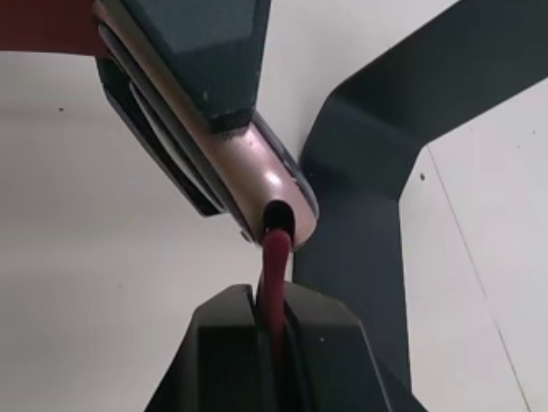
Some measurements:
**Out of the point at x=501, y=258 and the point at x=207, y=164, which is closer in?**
the point at x=207, y=164

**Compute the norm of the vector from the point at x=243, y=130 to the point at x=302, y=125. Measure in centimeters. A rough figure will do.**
18 centimetres

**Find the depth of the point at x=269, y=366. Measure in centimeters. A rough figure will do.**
7 centimetres

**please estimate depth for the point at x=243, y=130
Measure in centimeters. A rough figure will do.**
8 centimetres

